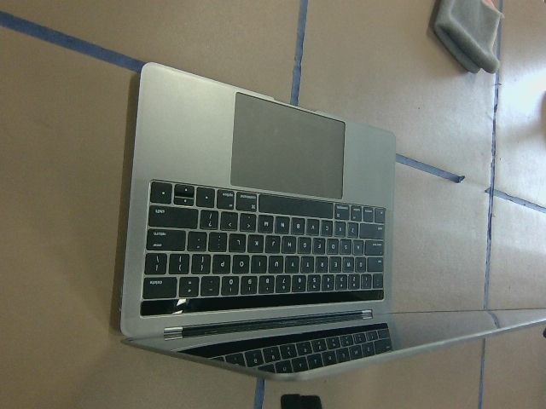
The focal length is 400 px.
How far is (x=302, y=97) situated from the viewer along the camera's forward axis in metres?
0.410

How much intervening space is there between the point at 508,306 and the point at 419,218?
27.3 cm

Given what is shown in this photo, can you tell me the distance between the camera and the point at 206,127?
13.32 inches

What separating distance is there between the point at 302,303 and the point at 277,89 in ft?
0.696

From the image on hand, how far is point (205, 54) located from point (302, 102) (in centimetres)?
11.2

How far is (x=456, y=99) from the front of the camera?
57.4 cm

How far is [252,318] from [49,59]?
260mm

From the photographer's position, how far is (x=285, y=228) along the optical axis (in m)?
0.381

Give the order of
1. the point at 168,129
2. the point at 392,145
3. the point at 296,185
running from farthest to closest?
1. the point at 392,145
2. the point at 296,185
3. the point at 168,129

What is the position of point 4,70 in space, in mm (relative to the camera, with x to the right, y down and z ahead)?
(-180, -92, 264)

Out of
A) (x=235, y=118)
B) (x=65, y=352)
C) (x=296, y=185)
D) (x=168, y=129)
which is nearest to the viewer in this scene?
(x=65, y=352)

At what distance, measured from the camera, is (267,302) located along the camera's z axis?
366 millimetres

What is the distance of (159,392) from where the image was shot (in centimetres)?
31.6

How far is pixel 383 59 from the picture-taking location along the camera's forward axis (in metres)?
0.485

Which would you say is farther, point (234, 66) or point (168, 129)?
point (234, 66)

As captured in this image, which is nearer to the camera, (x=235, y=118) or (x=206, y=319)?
(x=206, y=319)

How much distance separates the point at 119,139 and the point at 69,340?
0.496ft

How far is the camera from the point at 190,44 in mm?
341

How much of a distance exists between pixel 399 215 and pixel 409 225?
0.079 feet

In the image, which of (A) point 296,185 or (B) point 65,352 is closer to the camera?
(B) point 65,352

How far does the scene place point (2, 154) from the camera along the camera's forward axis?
0.262 metres

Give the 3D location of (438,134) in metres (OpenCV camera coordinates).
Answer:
(0.228, -0.100, 0.546)

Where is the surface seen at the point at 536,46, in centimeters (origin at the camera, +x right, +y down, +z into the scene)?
(49.0, -30.0, 73.5)
